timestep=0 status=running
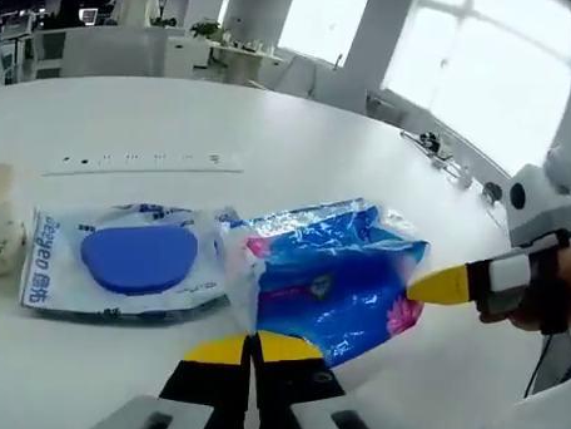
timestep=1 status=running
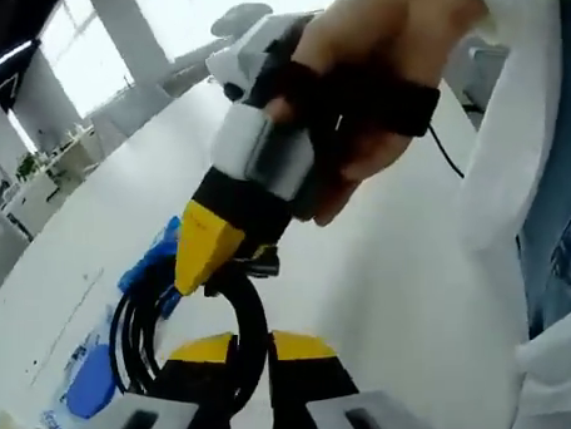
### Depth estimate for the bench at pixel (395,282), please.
0.225 m

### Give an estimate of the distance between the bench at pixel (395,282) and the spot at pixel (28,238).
3.206 m

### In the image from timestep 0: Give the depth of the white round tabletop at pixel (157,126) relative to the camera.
0.428 m

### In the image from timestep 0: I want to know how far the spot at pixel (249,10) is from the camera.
4.306 m

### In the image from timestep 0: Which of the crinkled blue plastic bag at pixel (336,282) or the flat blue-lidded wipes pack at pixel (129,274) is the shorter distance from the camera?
the crinkled blue plastic bag

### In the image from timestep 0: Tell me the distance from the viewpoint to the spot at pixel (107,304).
0.156 m

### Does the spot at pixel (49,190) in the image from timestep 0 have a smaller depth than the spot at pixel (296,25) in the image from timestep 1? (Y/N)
N

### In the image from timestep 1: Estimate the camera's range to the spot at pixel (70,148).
2.389 m

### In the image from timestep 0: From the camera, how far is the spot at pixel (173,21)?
3.998 m

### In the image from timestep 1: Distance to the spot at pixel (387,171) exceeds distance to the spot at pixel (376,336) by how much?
0.140 m

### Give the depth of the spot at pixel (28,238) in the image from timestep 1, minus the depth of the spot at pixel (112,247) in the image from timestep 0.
1.590 m

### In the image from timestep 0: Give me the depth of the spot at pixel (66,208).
0.214 m

